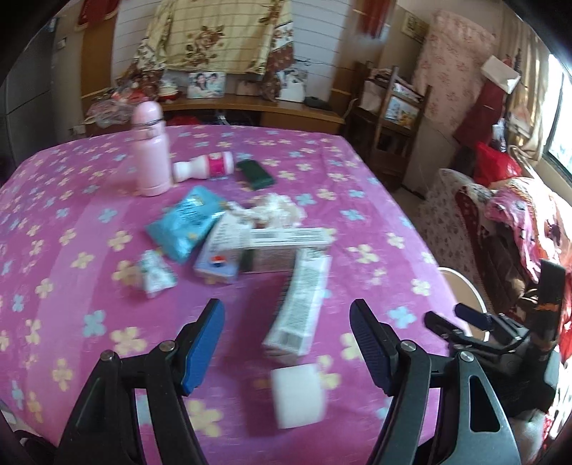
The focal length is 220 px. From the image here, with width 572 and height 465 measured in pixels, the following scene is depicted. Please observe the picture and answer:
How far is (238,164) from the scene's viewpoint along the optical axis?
42.7 cm

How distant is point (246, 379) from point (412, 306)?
9.83 inches

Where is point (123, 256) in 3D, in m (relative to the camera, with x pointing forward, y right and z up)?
(0.247, -0.226, -0.015)

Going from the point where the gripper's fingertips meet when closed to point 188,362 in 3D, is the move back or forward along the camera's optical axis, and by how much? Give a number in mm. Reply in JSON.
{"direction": "back", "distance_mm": 63}

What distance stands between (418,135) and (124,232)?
1.825m

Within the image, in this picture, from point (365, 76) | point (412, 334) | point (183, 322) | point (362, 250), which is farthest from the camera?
point (365, 76)

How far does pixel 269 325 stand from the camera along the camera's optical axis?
23.0 centimetres

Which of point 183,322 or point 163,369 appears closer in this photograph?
point 163,369

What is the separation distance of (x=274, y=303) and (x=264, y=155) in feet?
1.308

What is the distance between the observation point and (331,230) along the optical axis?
0.362 meters

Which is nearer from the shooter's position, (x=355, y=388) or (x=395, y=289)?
(x=355, y=388)

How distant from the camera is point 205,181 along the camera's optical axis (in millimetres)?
396

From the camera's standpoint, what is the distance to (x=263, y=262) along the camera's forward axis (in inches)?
10.26

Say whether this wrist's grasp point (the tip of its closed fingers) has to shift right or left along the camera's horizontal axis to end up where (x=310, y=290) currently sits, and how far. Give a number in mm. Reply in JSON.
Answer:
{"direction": "right", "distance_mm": 25}

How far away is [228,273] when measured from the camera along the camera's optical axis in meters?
0.247

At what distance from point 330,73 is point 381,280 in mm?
1707

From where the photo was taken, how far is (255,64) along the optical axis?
100.2cm

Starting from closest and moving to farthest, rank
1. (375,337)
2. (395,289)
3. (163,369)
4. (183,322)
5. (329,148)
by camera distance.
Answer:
(163,369), (375,337), (183,322), (395,289), (329,148)

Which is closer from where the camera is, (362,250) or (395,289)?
(395,289)

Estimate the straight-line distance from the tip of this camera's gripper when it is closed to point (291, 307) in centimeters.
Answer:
6.7

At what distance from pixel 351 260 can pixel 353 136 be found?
154.0cm

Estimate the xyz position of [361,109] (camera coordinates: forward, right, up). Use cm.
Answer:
(132.5, 56.4, 100.1)

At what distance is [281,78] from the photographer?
118.6 cm

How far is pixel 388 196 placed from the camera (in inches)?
19.84

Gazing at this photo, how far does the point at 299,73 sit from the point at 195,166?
1.479 m

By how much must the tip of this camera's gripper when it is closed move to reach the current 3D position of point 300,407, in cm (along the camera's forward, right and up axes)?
(1.9, 1.3, -10.2)

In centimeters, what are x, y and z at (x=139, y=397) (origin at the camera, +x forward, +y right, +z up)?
(14.0, -14.4, -14.9)
